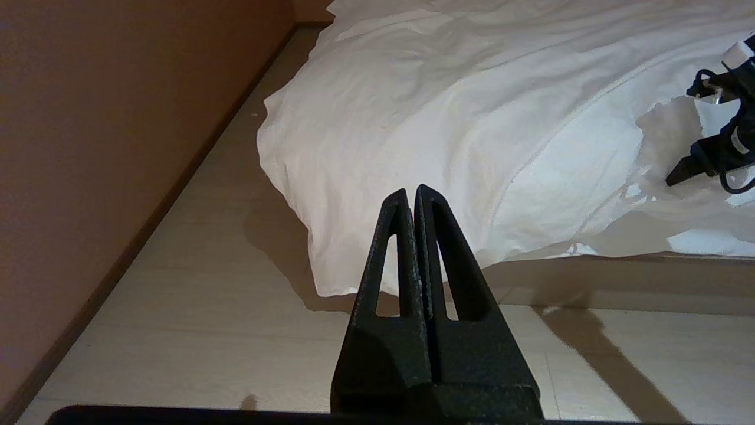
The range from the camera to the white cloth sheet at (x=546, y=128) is 573 millimeters.
